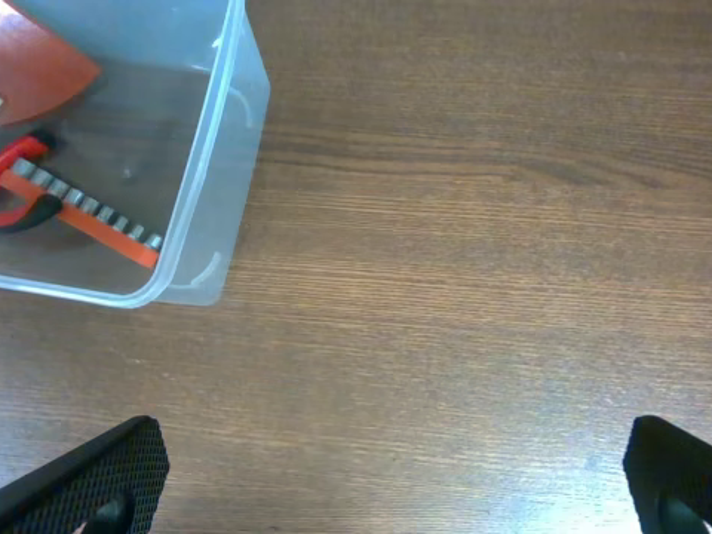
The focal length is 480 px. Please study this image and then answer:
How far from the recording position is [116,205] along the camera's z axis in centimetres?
34.0

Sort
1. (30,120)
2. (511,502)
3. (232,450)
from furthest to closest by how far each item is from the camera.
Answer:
(30,120) > (232,450) > (511,502)

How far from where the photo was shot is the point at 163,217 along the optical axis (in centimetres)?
33.5

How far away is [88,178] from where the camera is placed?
1.134 feet

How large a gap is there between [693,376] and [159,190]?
1.202ft

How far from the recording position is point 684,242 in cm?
29.7

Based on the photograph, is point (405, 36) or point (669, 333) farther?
point (405, 36)

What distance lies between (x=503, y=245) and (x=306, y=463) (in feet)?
0.603

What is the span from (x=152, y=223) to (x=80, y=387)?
0.114 meters

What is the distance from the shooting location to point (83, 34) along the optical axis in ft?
1.096

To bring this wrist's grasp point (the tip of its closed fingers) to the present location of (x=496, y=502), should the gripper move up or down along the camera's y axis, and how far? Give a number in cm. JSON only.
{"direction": "down", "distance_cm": 10.4}

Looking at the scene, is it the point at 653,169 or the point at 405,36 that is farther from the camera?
the point at 405,36

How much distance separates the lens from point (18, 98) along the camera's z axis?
1.087 ft

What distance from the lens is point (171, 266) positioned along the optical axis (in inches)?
9.02

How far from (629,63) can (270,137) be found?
0.846ft

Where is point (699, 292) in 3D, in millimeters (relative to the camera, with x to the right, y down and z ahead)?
(218, 17, 290)

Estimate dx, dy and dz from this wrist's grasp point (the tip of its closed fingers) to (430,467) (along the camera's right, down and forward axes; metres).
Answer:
(0.039, 0.086, 0.192)

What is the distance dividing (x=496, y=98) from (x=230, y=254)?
209mm

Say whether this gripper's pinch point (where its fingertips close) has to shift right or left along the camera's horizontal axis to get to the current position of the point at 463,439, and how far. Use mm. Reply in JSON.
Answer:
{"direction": "right", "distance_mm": 59}

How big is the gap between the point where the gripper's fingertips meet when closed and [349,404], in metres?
0.210

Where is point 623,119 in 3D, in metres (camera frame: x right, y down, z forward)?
(0.184, -0.101, 0.317)

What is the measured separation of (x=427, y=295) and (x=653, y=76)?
223 mm

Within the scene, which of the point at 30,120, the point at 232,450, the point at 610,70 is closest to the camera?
the point at 232,450

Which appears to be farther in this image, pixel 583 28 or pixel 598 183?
pixel 583 28

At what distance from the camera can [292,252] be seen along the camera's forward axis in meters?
0.321

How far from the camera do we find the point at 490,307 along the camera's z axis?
30.1 cm

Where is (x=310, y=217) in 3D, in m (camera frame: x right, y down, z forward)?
(-0.029, -0.033, 0.325)
